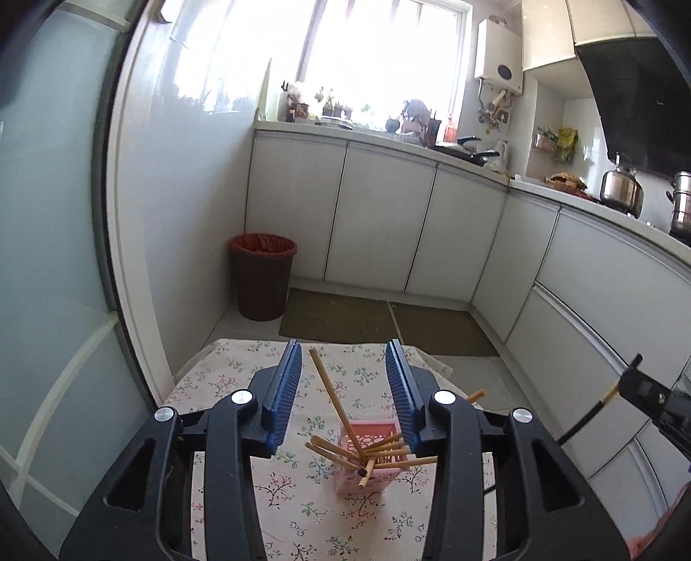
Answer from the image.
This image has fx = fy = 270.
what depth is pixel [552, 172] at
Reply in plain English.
Somewhere near 1196 mm.
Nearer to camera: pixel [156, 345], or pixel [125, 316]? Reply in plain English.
Pixel [125, 316] is the nearer one.
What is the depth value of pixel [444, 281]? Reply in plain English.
The depth is 1291 mm.
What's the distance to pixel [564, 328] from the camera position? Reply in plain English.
Somewhere near 675 mm.
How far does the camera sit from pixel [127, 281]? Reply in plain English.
Its depth is about 260 mm.
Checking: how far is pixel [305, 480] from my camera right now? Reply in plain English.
About 292 mm.
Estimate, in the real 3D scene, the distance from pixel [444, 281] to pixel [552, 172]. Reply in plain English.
~1059 mm
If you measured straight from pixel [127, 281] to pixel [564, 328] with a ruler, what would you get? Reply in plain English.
Around 1127 mm.
